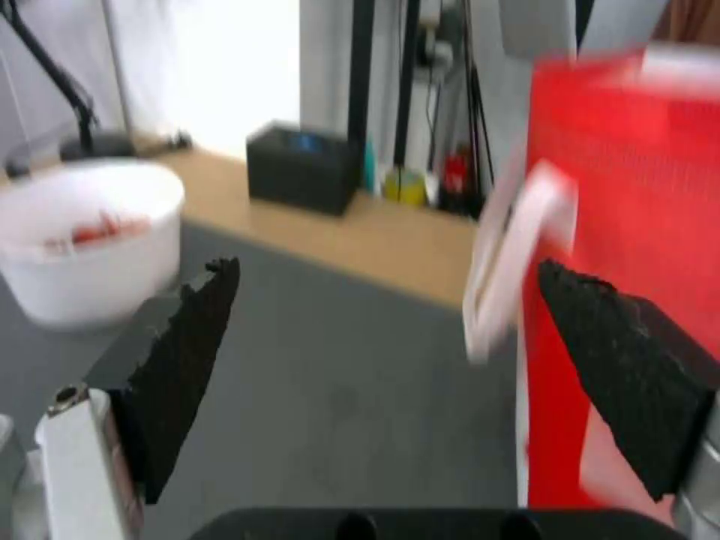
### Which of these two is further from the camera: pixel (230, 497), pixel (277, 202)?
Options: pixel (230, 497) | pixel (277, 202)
pixel (277, 202)

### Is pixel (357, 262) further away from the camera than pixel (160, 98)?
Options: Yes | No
No

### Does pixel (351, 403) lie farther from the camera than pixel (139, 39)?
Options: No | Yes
No

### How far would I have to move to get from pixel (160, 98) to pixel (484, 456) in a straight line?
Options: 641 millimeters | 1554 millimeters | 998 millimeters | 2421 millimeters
998 millimeters

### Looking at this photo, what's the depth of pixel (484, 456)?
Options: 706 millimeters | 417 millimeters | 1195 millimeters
417 millimeters

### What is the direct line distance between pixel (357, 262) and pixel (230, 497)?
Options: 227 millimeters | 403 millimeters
403 millimeters

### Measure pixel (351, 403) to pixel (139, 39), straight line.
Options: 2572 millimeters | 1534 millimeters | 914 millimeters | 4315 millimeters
914 millimeters

